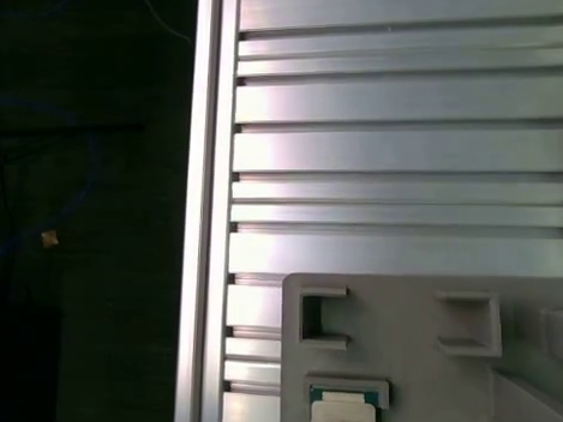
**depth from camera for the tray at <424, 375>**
I'd estimate 339 millimetres.

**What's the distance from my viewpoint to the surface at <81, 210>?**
1227 millimetres from the camera.

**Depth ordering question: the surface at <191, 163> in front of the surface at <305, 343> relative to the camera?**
Nope

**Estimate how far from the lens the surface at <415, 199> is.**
It's 352 millimetres away.

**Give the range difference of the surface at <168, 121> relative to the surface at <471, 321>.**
It's 891 millimetres deeper.

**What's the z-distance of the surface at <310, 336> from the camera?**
The surface at <310, 336> sits about 324 millimetres away.

